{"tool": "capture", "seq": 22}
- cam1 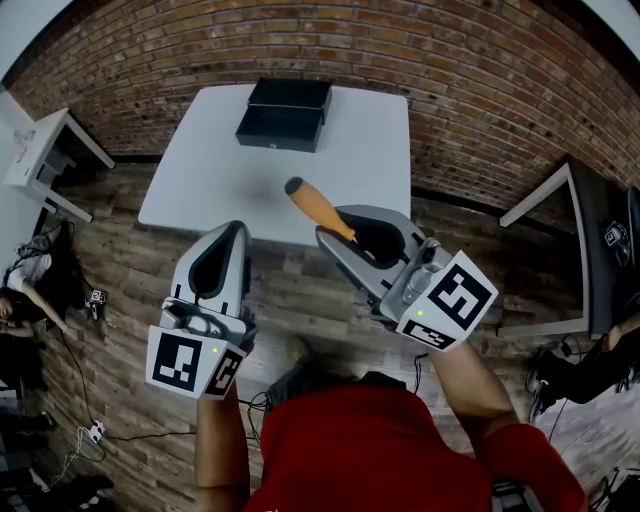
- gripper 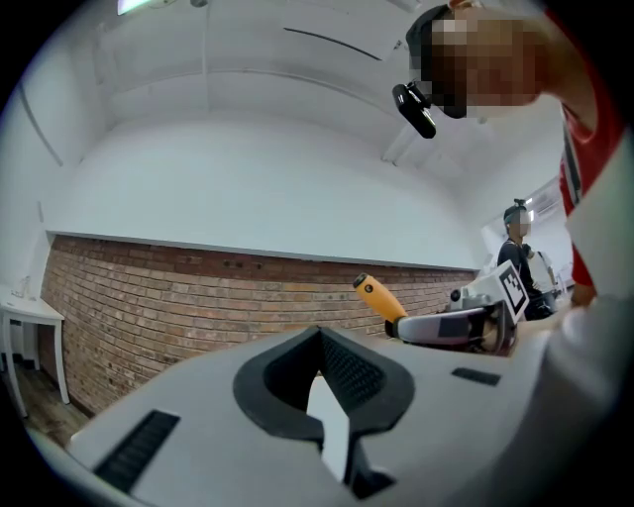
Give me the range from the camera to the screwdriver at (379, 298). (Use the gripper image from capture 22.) 5.8 inches.
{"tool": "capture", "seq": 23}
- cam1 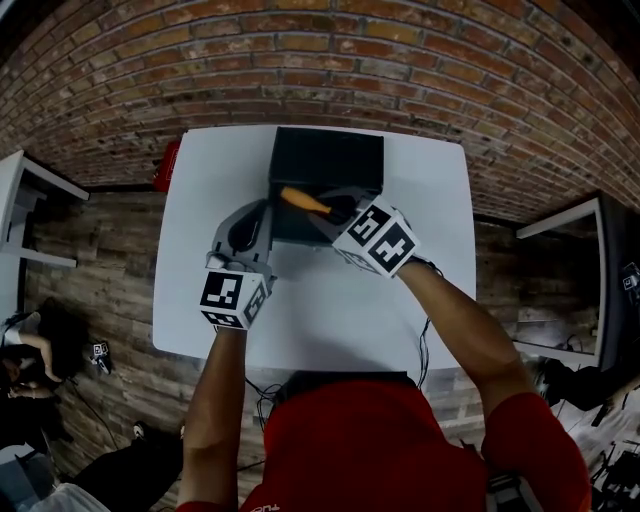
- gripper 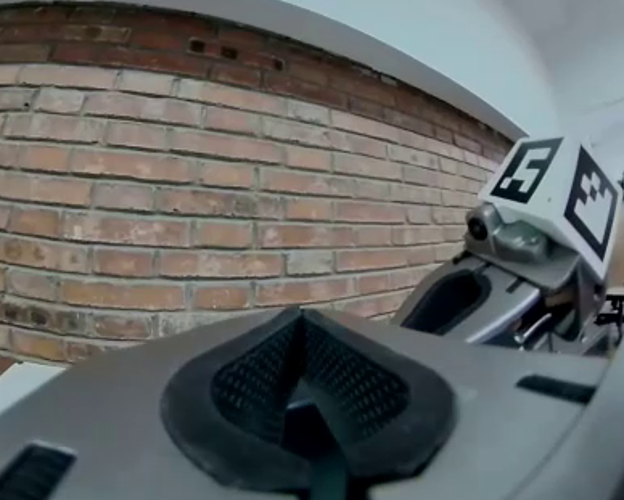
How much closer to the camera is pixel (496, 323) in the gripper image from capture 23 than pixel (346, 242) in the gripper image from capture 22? 33.5 inches.
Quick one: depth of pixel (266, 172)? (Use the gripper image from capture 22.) 39.2 inches.
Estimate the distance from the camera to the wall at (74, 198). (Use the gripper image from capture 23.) 12.7 inches.
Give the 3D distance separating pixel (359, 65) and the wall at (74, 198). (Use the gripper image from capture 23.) 31.1 inches.
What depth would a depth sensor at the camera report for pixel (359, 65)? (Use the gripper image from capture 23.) 22.8 inches.
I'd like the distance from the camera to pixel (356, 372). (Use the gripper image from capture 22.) 2.5 inches.
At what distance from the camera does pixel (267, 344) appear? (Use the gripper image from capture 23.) 3.7 inches.
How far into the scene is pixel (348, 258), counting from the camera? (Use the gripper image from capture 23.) 23.4 inches.
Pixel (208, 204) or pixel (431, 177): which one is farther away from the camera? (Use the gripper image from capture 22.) Pixel (431, 177).
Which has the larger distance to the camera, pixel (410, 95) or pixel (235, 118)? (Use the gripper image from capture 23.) Pixel (410, 95).
